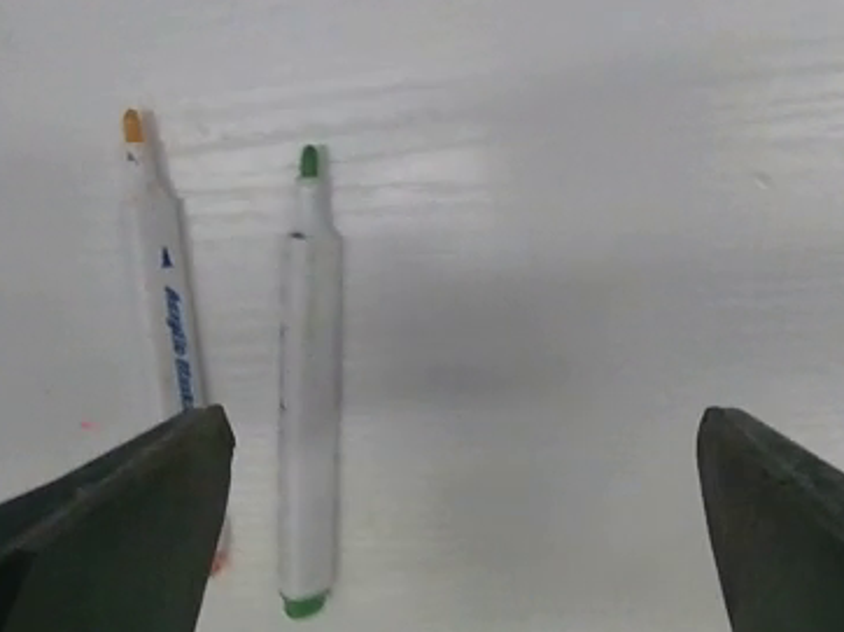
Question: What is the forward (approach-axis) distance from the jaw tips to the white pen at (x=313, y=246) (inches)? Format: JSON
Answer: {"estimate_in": 2.6}

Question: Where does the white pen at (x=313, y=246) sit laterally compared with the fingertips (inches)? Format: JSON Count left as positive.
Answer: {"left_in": 1.5}

